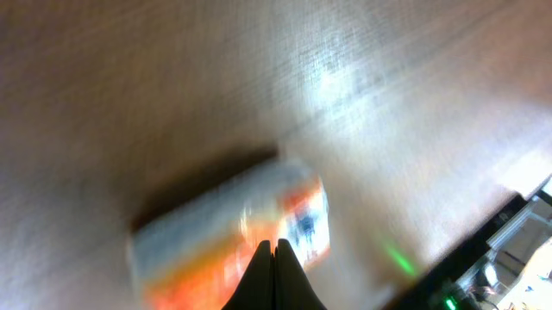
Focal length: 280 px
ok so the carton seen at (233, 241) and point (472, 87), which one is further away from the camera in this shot point (472, 87)
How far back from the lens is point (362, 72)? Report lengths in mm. 122 mm
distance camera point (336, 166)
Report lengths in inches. 5.7 in
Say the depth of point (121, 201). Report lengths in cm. 9.3 cm
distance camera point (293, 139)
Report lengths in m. 0.120 m
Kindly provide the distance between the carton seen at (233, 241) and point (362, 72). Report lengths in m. 0.088 m
